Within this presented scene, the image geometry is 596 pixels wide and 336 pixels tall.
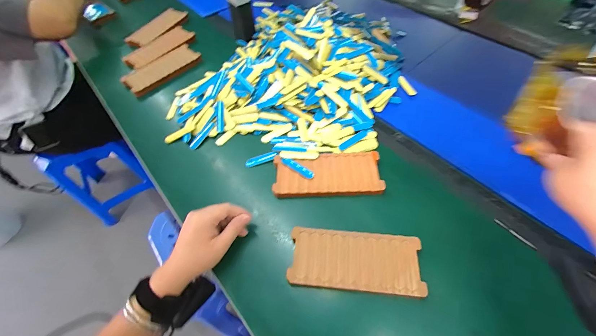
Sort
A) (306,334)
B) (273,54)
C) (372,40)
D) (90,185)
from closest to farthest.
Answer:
(306,334) → (273,54) → (372,40) → (90,185)

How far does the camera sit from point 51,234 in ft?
3.614

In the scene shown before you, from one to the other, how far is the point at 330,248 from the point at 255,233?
117mm

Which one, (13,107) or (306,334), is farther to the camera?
(13,107)

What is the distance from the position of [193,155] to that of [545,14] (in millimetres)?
1041

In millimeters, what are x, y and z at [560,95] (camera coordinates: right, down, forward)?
(270, -74, 260)

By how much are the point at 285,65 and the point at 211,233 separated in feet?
1.171

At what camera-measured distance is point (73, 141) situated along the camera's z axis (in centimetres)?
81.8

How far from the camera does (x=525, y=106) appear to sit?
0.945 ft

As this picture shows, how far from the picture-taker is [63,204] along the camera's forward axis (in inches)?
38.35

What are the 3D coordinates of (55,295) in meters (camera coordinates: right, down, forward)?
(-1.232, 0.647, 1.276)

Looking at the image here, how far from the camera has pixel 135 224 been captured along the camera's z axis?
4.822ft

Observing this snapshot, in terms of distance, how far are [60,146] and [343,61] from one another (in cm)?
89.1

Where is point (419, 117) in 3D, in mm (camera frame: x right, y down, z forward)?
(234, -96, 485)

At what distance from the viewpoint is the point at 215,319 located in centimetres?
62.7

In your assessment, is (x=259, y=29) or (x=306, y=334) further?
(x=259, y=29)

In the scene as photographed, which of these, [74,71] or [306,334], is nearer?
[306,334]

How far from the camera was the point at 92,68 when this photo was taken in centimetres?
57.5

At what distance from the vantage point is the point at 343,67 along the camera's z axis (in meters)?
0.509

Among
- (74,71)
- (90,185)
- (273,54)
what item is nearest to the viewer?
(273,54)

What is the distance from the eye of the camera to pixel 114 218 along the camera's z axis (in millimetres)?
1057

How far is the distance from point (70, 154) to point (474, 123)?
3.757 feet

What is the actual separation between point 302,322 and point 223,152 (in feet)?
1.021
